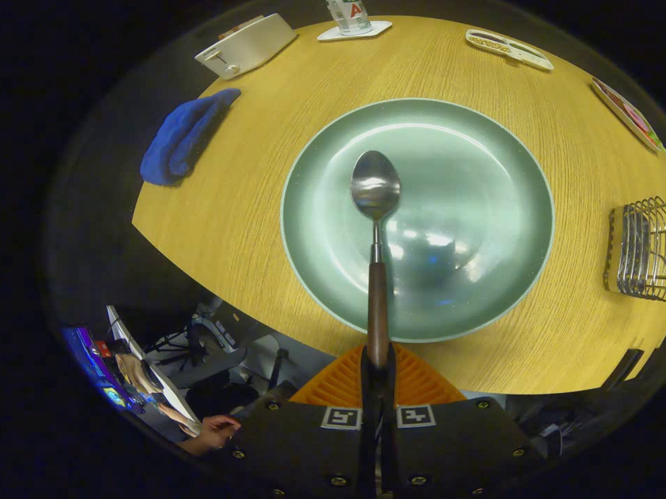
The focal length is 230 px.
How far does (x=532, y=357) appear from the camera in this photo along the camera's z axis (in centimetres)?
11.7

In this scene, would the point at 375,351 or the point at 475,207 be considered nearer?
the point at 375,351

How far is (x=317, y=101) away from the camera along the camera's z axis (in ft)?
0.72

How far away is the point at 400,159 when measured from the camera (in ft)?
0.56

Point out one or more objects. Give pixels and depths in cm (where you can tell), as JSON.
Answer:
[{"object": "white toaster", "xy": [246, 45]}, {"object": "coaster", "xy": [373, 30]}, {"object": "pale green plate", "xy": [479, 173], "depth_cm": 14.6}, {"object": "blue cloth", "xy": [184, 138]}, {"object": "spoon", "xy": [375, 208], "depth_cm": 16.6}, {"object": "printed card", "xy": [628, 114]}]

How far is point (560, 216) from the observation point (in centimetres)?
11.9

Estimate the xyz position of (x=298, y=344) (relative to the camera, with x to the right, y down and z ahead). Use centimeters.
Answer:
(-20.2, 57.4, 110.9)

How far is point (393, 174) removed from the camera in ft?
0.54

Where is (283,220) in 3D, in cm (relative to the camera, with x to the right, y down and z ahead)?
(-3.9, -2.6, 17.4)

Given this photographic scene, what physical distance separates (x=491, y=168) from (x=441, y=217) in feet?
0.22

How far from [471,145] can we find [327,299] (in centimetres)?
18.9

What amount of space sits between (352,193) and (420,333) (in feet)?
0.43

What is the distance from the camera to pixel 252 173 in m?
0.23

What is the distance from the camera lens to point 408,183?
16.8 centimetres

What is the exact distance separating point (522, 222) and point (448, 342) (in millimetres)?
125

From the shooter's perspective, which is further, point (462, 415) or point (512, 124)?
point (512, 124)

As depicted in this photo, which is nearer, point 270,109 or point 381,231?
point 381,231

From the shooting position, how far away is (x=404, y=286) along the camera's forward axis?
16.3 centimetres
